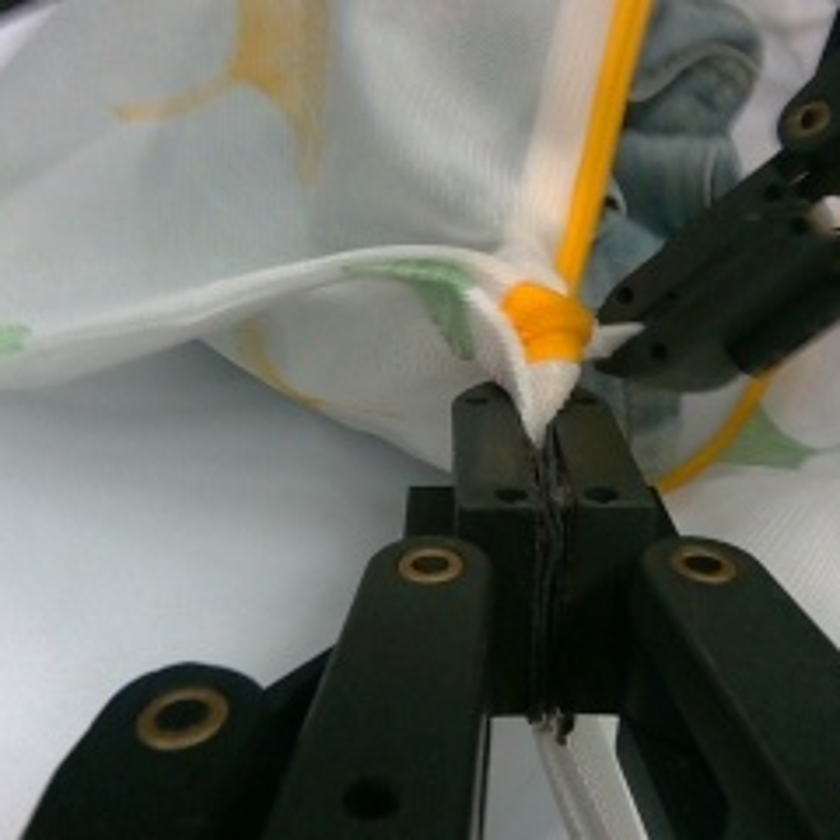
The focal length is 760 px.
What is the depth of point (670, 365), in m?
0.121
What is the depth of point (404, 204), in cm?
13.0
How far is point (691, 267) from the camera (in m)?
0.125
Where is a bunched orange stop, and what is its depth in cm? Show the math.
Pixel: (547, 323)
Edge pixels: (509, 322), (589, 322)
Span in the image = 589 - 509 = 80 px
True span ≈ 1.2 cm
Depth = focal length · true span / span in the image = 760 · 1.2 / 80 = 11.4 cm
